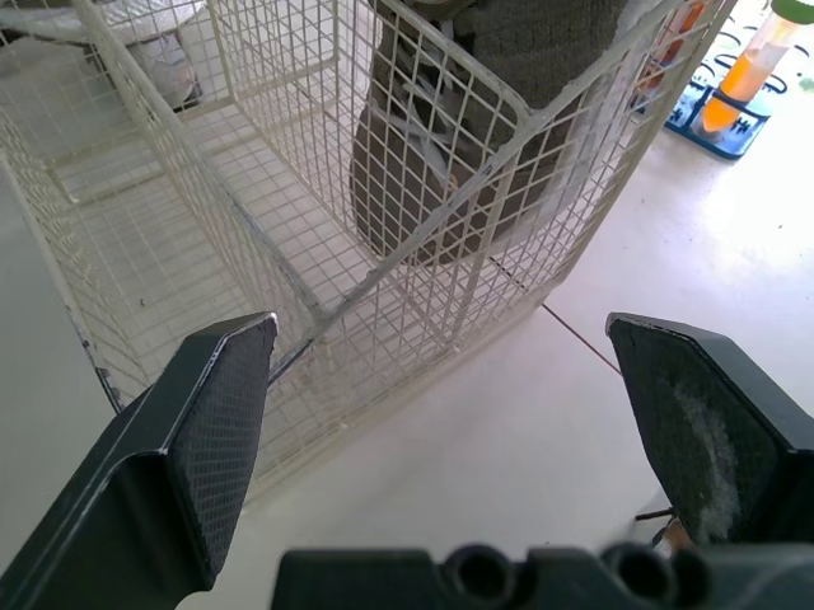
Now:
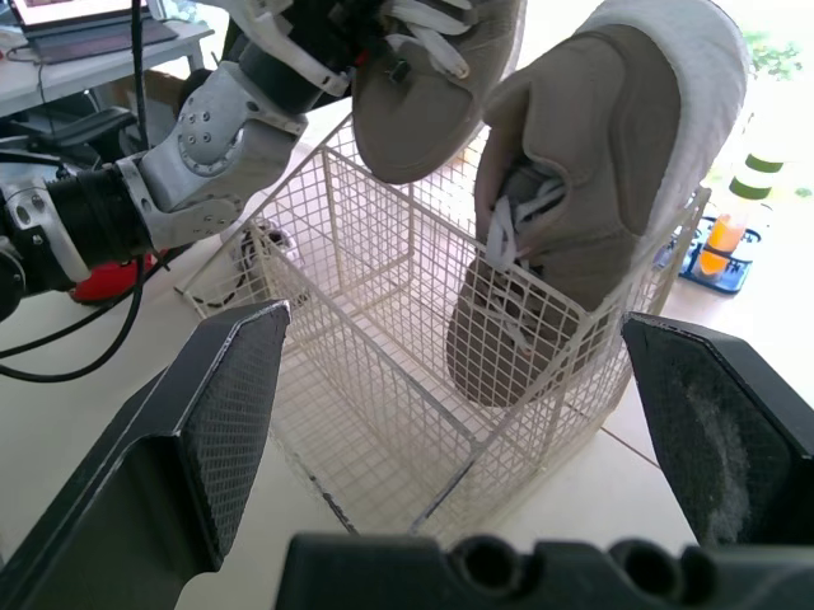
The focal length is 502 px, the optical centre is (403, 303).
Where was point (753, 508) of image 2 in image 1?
on the gripper
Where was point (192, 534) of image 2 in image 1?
on the gripper
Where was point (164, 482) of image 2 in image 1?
on the gripper
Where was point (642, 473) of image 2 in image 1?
[581, 364]
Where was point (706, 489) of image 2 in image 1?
on the gripper
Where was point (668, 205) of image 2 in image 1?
out of view
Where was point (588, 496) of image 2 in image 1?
[509, 385]
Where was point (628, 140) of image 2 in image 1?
out of view
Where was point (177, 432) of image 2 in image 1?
on the gripper
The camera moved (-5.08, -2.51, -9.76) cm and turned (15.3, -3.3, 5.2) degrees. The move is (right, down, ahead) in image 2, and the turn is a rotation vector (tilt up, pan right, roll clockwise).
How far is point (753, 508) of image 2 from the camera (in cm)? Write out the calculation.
In image 1: it moves with the camera, so can't triangulate
Depth by eye ≈ 6.3 cm
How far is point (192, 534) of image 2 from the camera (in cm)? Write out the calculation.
In image 1: it moves with the camera, so can't triangulate
Depth by eye ≈ 6.6 cm
